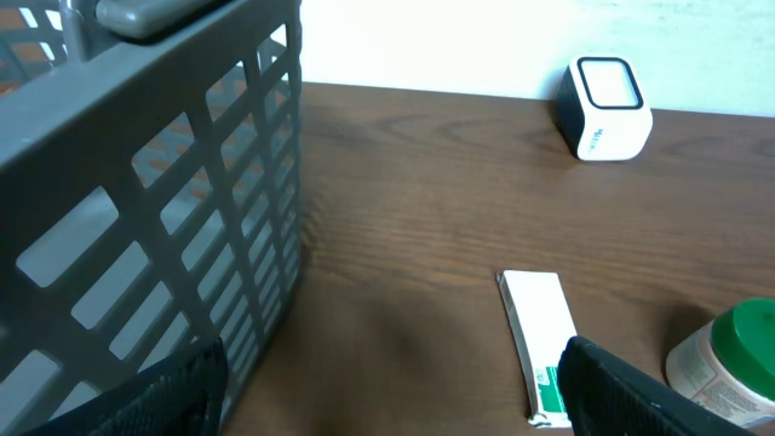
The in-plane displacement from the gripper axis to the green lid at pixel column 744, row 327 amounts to 23.4 cm right and 10.5 cm down.
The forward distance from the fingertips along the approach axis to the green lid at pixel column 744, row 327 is 12.9 cm.
